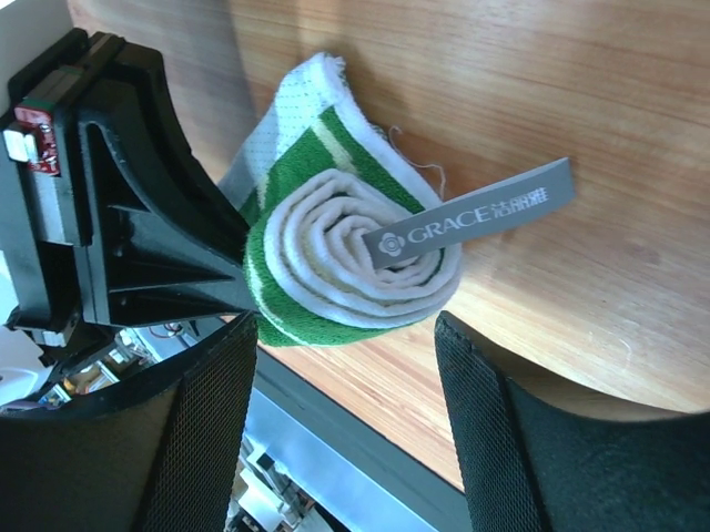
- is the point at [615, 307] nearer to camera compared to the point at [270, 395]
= yes
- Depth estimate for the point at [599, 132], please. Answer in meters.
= 0.100
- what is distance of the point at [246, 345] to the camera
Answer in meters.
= 0.131
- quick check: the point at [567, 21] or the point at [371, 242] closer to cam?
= point at [567, 21]
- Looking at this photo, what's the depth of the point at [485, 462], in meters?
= 0.097
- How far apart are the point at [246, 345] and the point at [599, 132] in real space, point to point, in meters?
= 0.110
